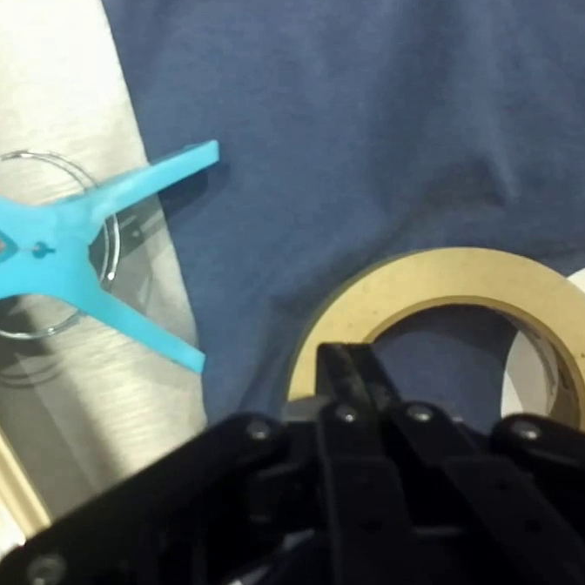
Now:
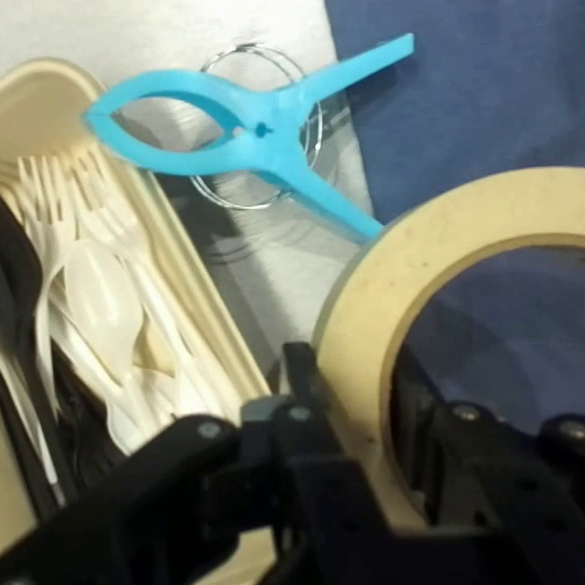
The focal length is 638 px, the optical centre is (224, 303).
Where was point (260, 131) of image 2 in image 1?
[40, 252]
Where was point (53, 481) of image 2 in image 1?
out of view
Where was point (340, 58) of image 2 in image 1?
[147, 159]
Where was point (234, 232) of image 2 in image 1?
[40, 348]
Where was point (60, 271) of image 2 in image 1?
out of view
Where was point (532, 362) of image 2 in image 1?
hidden
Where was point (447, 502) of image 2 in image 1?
on the gripper
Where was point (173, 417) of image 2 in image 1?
out of view
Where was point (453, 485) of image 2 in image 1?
on the gripper
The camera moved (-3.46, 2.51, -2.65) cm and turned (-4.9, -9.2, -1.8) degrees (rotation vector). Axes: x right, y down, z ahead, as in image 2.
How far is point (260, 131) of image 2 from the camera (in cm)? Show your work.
Match in image 1: (40, 252)
Lens distortion: small
With the camera's turn undone = (40, 252) rotated by (4.9, 9.2, 1.8) degrees = (148, 195)
Disparity in x = 148 − 260 = -112 px
Pixels from centre = 148 − 224 = -76 px
Depth = (focal length × move right − pixels from centre × move ahead) / disparity = (638 × (-3.46) − (-76) × (-2.65)) / (-112) = (-2207.48 − 201.4) / (-112) = -2408.88 / (-112) = 21.5 cm
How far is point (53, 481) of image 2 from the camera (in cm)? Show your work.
Match in image 1: out of view, so can't triangulate
Estimated depth ≈ 29.2 cm
